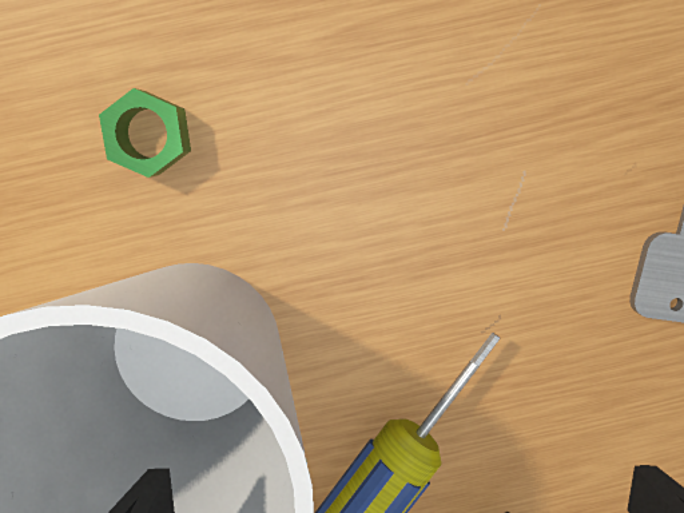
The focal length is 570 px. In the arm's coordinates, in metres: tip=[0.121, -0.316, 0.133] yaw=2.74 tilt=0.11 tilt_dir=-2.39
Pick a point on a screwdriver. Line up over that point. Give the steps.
Screwdriver: at (398, 458)
Where the gripper would land: (370, 357)
Error right in the picture ~ 0.006 m
Error up in the picture ~ -0.021 m
Picture right, in the arm's axes = (cos(yaw), sin(yaw)) = (cos(2.74), sin(2.74)) = (-0.920, 0.391)
Picture up, in the arm's axes = (-sin(yaw), cos(yaw)) = (-0.391, -0.920)
Move = error right * picture right + error up * picture up = 0.006 * (-0.920, 0.391) + (-0.021) * (-0.391, -0.920) = (0.003, 0.022) m
Target = tip + move = (0.121, -0.316) + (0.003, 0.022) = (0.124, -0.294) m
Distance to move = sqrt(0.003**2 + 0.022**2) = 0.022 m
Lined up to begin with (within 0.02 m)? 0.022 >= 0.02, so no
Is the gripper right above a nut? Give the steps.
Nut: at (120, 139)
Where the gripper would land: (370, 357)
Error right in the picture ~ -0.065 m
Error up in the picture ~ 0.064 m
Picture right, in the arm's axes = (cos(yaw), sin(yaw)) = (cos(2.74), sin(2.74)) = (-0.920, 0.391)
Picture up, in the arm's axes = (-sin(yaw), cos(yaw)) = (-0.391, -0.920)
Move = error right * picture right + error up * picture up = -0.065 * (-0.920, 0.391) + 0.064 * (-0.391, -0.920) = (0.035, -0.084) m
Target = tip + move = (0.121, -0.316) + (0.035, -0.084) = (0.156, -0.400) m
Distance to move = sqrt(0.035**2 + (-0.084)**2) = 0.091 m
Lined up (within 0.02 m)? 0.091 >= 0.02, so no
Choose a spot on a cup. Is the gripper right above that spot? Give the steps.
Cup: at (150, 398)
Where the gripper would land: (370, 357)
Error right in the picture ~ -0.065 m
Error up in the picture ~ -0.009 m
Picture right, in the arm's axes = (cos(yaw), sin(yaw)) = (cos(2.74), sin(2.74)) = (-0.920, 0.391)
Picture up, in the arm's axes = (-sin(yaw), cos(yaw)) = (-0.391, -0.920)
Move = error right * picture right + error up * picture up = -0.065 * (-0.920, 0.391) + (-0.009) * (-0.391, -0.920) = (0.063, -0.017) m
Target = tip + move = (0.121, -0.316) + (0.063, -0.017) = (0.184, -0.333) m
Distance to move = sqrt(0.063**2 + (-0.017)**2) = 0.065 m
Lined up (within 0.02 m)? 0.065 >= 0.02, so no
